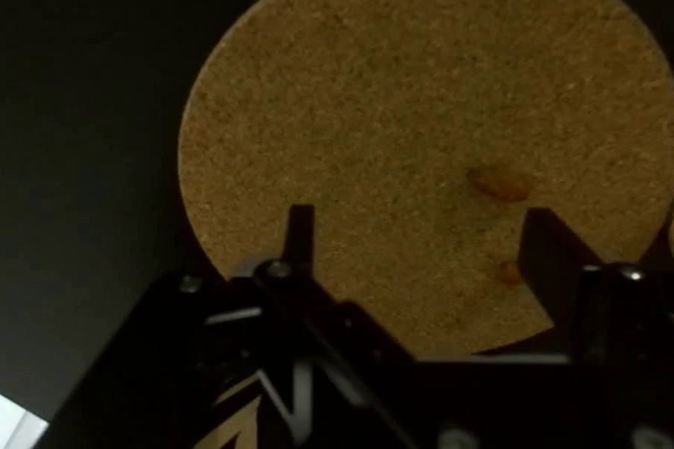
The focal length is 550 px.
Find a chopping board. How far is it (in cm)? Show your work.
Pixel: (424, 120)
Endpoints: (217, 46), (659, 228)
Size in the image = √((659 − 217)² + (228 − 46)²) = 478 px
Real size ≈ 17.0 cm
Depth = focal length × real size ÷ size in the image = 550 × 17.0 ÷ 478 = 19.6 cm
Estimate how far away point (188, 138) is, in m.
0.20
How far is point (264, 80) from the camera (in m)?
0.18
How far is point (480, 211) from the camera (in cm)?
20.2
